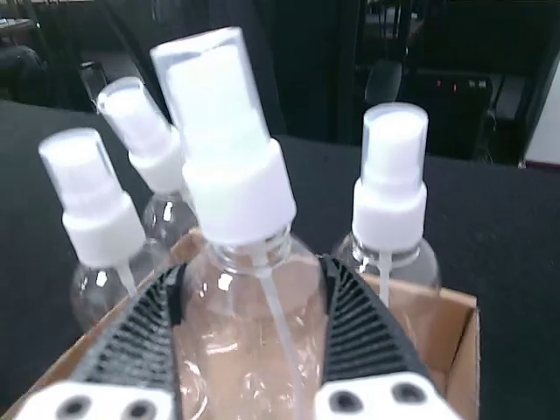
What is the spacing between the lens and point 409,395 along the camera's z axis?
0.255ft

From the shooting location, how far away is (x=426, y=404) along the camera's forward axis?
0.243ft

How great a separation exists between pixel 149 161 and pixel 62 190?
34 mm

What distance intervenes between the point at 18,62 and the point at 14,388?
4.696 feet

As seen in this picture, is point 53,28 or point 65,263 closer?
point 65,263

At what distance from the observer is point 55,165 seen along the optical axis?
116 millimetres

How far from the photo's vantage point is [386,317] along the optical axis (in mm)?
99

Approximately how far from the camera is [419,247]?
0.448 ft

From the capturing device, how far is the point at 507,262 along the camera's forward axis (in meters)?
0.256

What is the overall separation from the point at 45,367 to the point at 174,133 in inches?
6.32

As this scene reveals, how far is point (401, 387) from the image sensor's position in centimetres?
7.8

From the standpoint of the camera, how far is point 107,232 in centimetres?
12.7

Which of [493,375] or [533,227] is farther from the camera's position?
[533,227]

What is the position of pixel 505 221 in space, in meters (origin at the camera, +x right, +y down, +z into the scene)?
(0.163, 0.011, 0.283)

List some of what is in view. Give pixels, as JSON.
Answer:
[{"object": "held bottle", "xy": [249, 325]}]

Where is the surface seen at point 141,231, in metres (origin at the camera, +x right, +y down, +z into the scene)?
(-0.047, 0.009, 0.139)

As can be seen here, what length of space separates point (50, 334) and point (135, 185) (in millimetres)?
149
